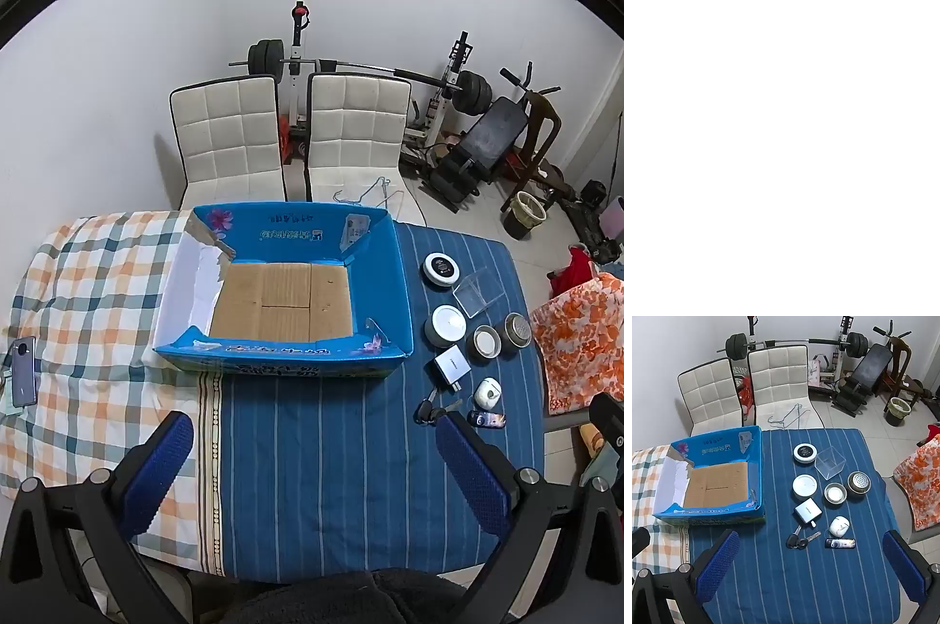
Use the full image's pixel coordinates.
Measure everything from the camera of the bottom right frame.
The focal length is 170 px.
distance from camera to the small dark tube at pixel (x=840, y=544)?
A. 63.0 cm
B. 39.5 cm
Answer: B
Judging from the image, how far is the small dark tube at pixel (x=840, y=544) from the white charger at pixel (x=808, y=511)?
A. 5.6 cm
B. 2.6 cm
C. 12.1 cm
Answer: C
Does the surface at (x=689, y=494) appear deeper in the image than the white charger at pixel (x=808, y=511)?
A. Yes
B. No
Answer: A
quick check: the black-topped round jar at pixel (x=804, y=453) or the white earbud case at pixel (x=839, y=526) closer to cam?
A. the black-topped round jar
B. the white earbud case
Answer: B
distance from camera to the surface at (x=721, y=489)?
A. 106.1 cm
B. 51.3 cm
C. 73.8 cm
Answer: B
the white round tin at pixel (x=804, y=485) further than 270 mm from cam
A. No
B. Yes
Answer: B
